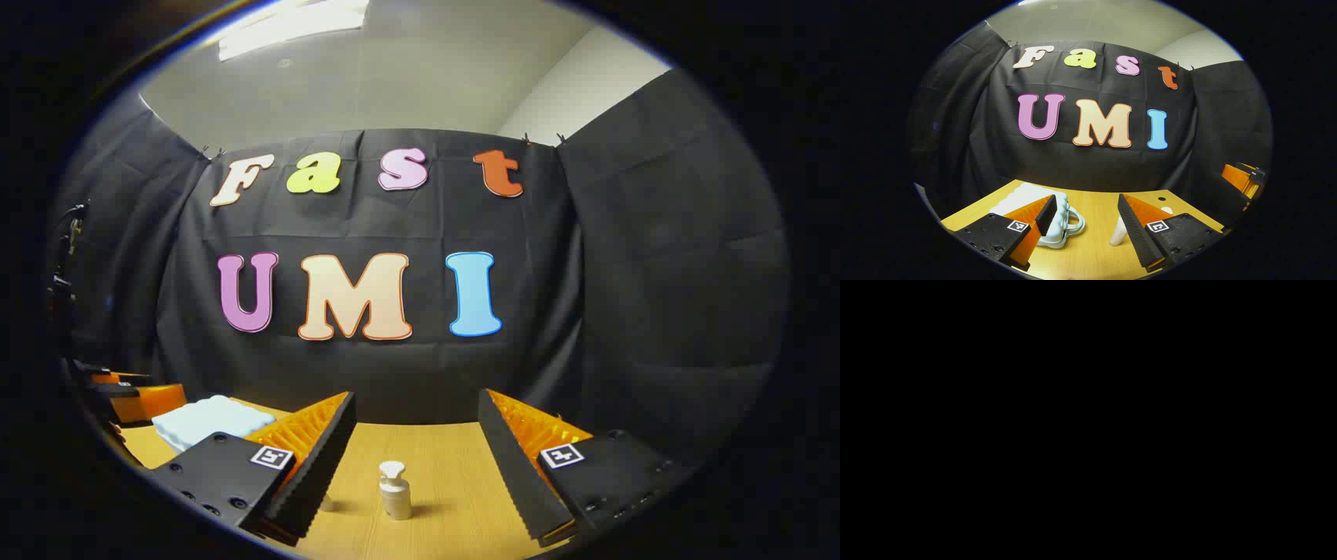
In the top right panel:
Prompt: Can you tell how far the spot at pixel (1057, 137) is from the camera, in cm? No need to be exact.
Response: 58 cm.

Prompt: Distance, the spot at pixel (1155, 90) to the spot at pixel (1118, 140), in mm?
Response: I'd say 417 mm.

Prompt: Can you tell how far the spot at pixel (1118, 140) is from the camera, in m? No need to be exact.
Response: It's 0.59 m away.

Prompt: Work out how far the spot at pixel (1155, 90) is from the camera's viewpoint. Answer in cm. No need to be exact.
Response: Roughly 60 cm.

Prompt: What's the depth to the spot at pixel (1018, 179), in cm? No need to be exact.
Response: Depth: 61 cm.

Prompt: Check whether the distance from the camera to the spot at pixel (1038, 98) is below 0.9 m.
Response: Yes.

